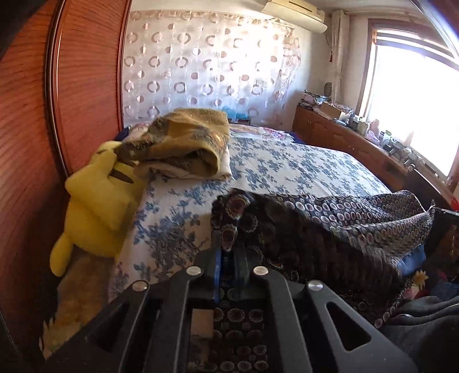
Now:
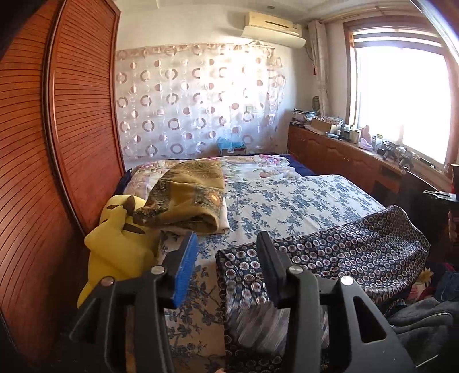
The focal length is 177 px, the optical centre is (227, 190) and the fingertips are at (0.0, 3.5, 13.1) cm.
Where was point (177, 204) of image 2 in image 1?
[173, 138]
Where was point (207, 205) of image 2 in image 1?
[209, 141]
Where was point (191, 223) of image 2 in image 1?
[187, 161]
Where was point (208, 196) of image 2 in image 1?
[211, 134]
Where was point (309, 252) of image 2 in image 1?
[328, 215]
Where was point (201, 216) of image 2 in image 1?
[200, 152]
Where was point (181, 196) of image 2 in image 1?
[179, 132]
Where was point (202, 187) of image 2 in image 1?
[205, 126]
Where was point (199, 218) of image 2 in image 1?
[197, 156]
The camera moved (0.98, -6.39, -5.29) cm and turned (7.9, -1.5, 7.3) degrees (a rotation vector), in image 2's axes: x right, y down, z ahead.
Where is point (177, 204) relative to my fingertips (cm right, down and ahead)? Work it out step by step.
Match in image 1: (173, 138)
Lens distortion: too large to triangulate
Depth ≈ 34.5 cm
Right of the camera ≈ -10.2 cm
Down from the camera ≈ 2.7 cm
From the fingertips = (right, down, depth) − fingertips = (-10.2, 2.7, 34.5) − (0.0, 3.5, 13.1) = (-10.2, -0.8, 21.4) cm
Would closing now pinch that exact spot? no
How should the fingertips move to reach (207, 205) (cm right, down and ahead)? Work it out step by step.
Match in image 1: (209, 141)
Lens distortion: small
Without the rotation = (209, 141) rotated by (-7.9, 1.5, -7.3) degrees = (210, 169)
Disparity in y = 169 − 205 = -36 px
Pixels from centre = 169 − 190 = -21 px
Depth = (focal length × move down − pixels from centre × move ahead) ÷ disparity = (177 × (-6.39) − (-21) × (-5.29)) ÷ (-36) = (-1131.03 − 111.09) ÷ (-36) = -1242.12 ÷ (-36) = 34.5 cm
Right of the camera ≈ -4.0 cm
Down from the camera ≈ 2.8 cm
From the fingertips = (right, down, depth) − fingertips = (-4.0, 2.8, 34.5) − (0.0, 3.5, 13.1) = (-4.0, -0.7, 21.4) cm
Would closing now pinch that exact spot? no
